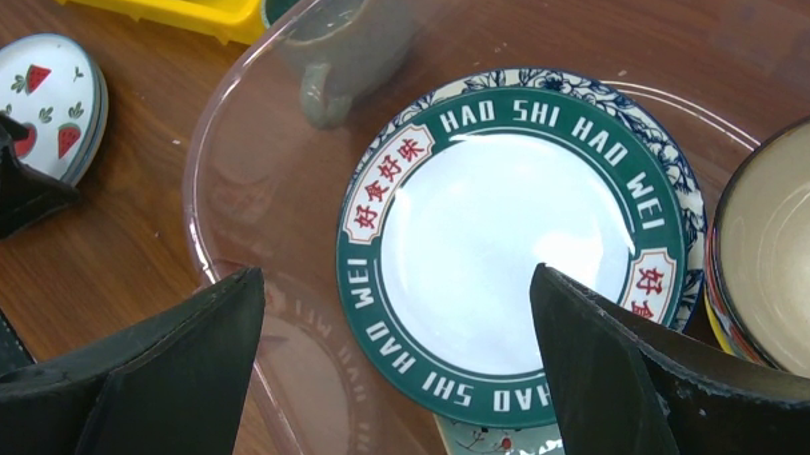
1. How far does the TCP still need to travel forward to reach the level of the tan bowl @ (765, 252)?
Options: 2.8 centimeters | 1.6 centimeters | 8.7 centimeters | 4.9 centimeters
4.9 centimeters
2. Would a move to the left bring the gripper in line with the tan bowl @ (765, 252)?
Options: Yes | No
No
